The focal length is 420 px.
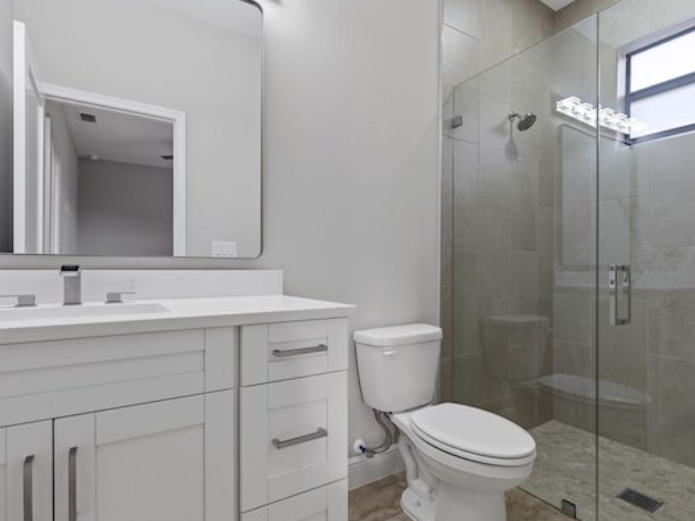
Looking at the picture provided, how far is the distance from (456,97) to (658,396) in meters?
1.69

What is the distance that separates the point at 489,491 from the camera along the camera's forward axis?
133 cm

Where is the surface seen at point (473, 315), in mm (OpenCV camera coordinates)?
(641, 282, 2123)

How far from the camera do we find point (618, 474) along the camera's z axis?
5.60 feet

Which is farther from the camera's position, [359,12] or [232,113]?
[359,12]

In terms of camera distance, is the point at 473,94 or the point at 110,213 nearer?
the point at 110,213

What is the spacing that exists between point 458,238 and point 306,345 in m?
1.27

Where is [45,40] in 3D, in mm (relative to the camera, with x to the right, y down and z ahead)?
(-896, -653, 1250)

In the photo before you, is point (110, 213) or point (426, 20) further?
point (426, 20)

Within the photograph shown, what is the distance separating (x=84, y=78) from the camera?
130 centimetres

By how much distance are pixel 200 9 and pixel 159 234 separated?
2.65ft

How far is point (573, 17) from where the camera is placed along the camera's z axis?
264cm

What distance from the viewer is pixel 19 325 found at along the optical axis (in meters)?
0.79

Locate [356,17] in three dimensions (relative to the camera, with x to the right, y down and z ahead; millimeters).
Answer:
(41, -1071, 1865)

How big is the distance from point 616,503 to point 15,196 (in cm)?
235

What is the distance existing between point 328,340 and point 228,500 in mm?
465

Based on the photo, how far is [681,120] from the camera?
1.81m

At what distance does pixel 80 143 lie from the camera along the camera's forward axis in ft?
4.26

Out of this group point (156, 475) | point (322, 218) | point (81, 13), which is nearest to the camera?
point (156, 475)

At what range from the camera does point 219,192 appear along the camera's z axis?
1500 millimetres

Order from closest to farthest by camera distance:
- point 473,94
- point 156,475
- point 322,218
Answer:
point 156,475 → point 322,218 → point 473,94

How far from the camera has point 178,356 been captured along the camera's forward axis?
95 centimetres

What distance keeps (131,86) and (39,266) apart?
637 mm
